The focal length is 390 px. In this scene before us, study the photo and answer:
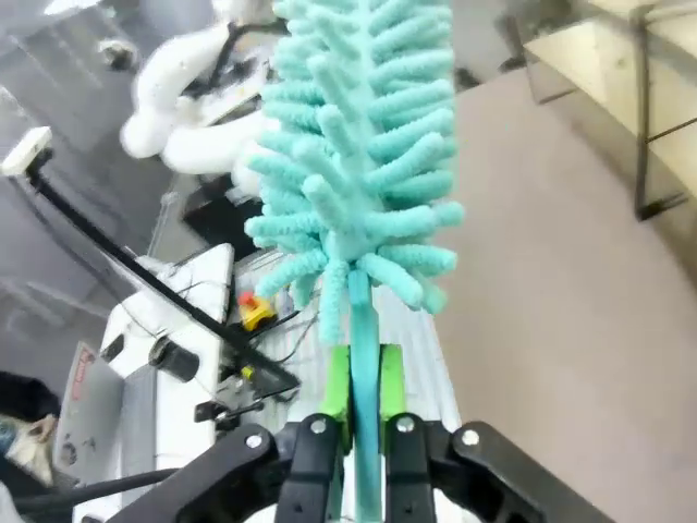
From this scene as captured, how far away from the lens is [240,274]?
3.872 feet

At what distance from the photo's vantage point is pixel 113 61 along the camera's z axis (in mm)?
1719

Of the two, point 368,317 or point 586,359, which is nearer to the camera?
point 368,317

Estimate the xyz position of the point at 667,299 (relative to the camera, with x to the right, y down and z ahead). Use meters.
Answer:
(0.469, 0.045, 0.445)

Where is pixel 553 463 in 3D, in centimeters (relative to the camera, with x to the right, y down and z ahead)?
(26.6, 25.3, 42.0)

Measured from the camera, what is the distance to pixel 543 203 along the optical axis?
2.123ft

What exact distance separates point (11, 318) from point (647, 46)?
3.42 meters

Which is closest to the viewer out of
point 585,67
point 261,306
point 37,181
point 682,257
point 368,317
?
point 368,317

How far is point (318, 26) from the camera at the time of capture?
0.355 ft

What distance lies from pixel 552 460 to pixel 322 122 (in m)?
0.51

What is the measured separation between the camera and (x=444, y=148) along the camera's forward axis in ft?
0.36

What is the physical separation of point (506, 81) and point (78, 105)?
4148 millimetres

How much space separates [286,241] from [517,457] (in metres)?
0.09

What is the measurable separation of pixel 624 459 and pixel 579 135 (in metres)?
0.62

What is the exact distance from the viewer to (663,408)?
14.74 inches

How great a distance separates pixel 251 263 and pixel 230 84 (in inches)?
69.17

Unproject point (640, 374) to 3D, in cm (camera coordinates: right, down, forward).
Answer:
(39.6, 14.3, 41.7)

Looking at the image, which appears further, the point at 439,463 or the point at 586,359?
the point at 586,359

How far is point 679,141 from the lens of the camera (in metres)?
0.39

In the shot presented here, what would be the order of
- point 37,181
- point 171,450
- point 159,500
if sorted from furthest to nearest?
point 171,450
point 37,181
point 159,500

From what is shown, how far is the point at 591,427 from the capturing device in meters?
0.42

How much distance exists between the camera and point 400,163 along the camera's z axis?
109mm
